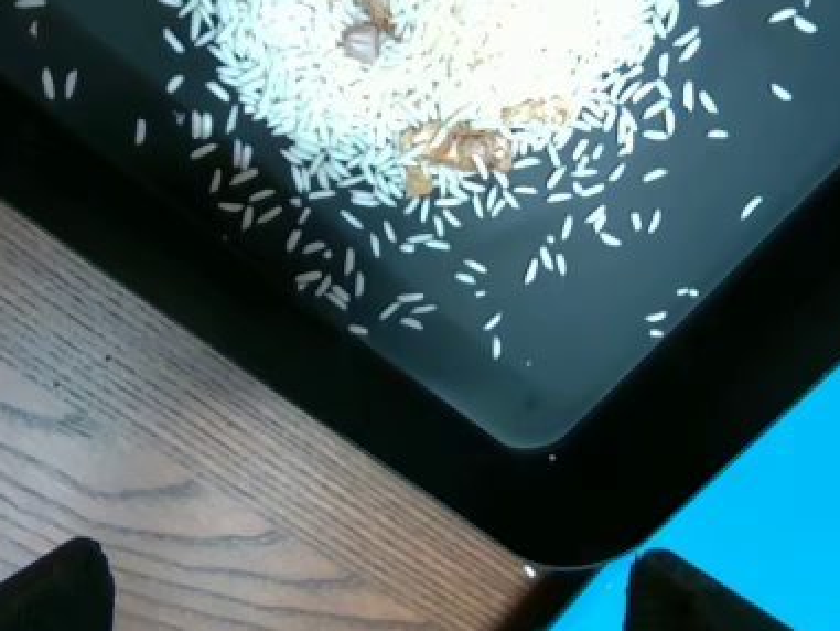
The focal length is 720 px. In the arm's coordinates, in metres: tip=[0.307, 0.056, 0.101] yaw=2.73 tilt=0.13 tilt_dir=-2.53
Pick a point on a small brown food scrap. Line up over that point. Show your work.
Small brown food scrap: pixel (466, 144)
Spot straight below the gripper: (345, 314)
Offset right in the picture ≈ 0.030 m
Offset up in the picture ≈ 0.046 m
Picture right, in the arm's axes = (cos(yaw), sin(yaw)) = (cos(2.73), sin(2.73)) = (-0.916, 0.400)
Picture up, in the arm's axes = (-sin(yaw), cos(yaw)) = (-0.400, -0.916)
Move = offset right × picture right + offset up × picture up = 0.030 × (-0.916, 0.400) + 0.046 × (-0.400, -0.916) = (-0.046, -0.030) m
Goal = tip + move = (0.307, 0.056) + (-0.046, -0.030) = (0.261, 0.026) m
Distance to move = √((-0.046)² + (-0.030)²) = 0.055 m
Already lined up (within 0.02 m)? 0.055 ≥ 0.02, so no
